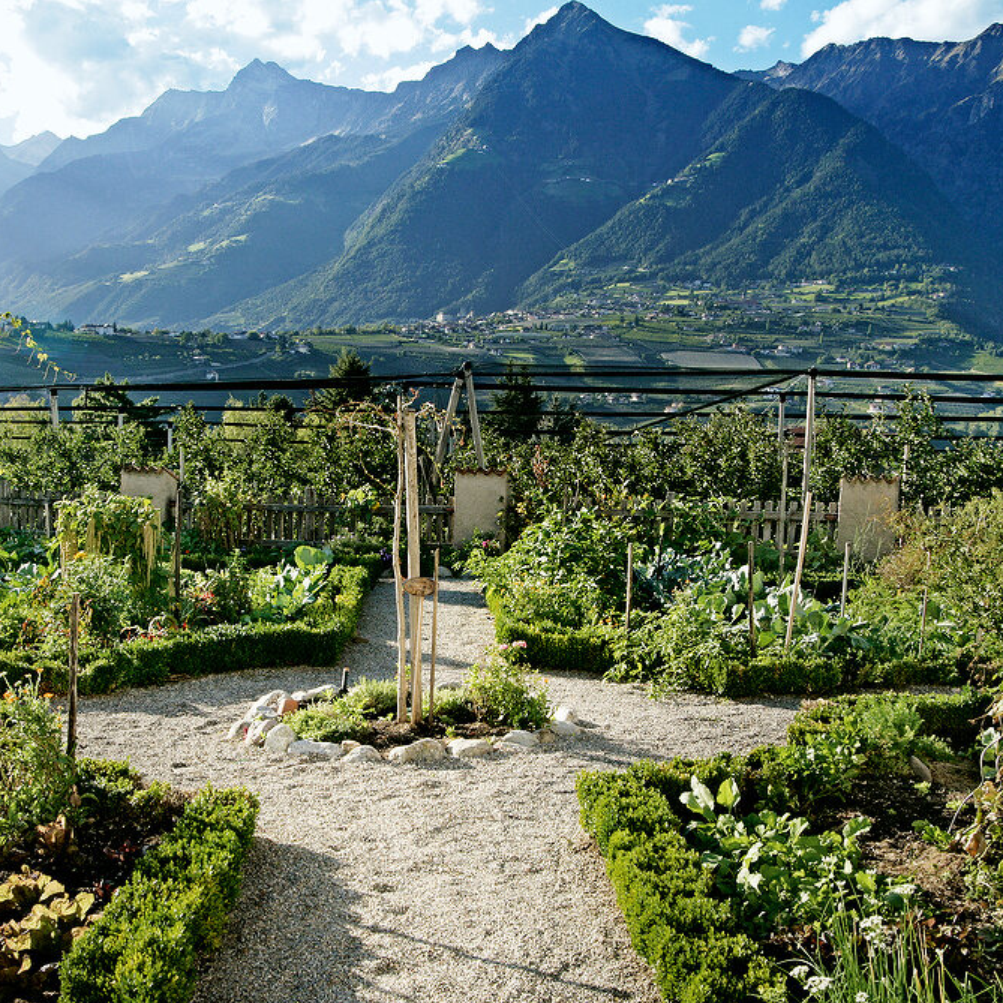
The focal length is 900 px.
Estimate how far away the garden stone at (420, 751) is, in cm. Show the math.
Endpoints: (387, 753), (447, 753)
True span: about 33.8 cm
Apparent span = 447 - 387 = 60 px
Distance = focal length * true span / apparent span = 900 * 33.8 / 60 = 507.0 cm
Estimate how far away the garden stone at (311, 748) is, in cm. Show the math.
Endpoints: (288, 747), (343, 753)
True span: about 31.6 cm
Apparent span = sqrt((343 - 288)^2 + (753 - 747)^2) = 55 px
Distance = focal length * true span / apparent span = 900 * 31.6 / 55 = 517.1 cm
